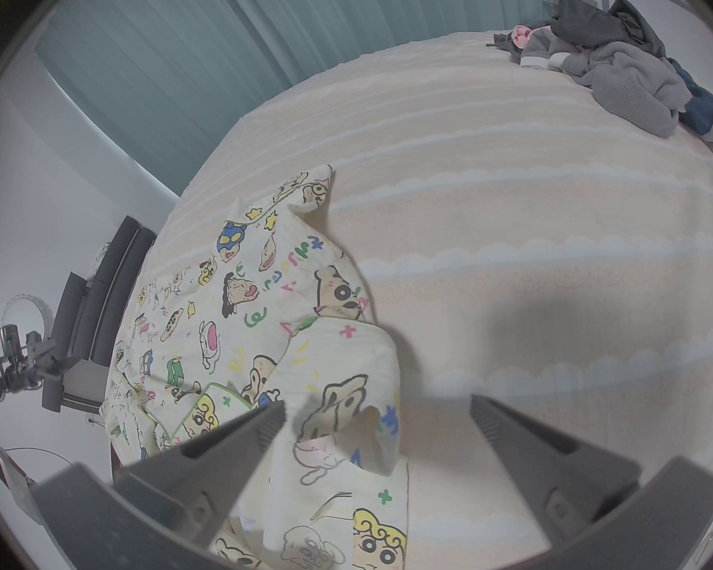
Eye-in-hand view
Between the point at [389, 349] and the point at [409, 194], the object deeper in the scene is the point at [409, 194].
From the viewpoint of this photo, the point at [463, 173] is 16.0 centimetres away.
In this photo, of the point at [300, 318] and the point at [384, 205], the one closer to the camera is the point at [300, 318].
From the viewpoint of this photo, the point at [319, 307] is 14.1 centimetres away.
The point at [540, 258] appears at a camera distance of 10.7 centimetres.
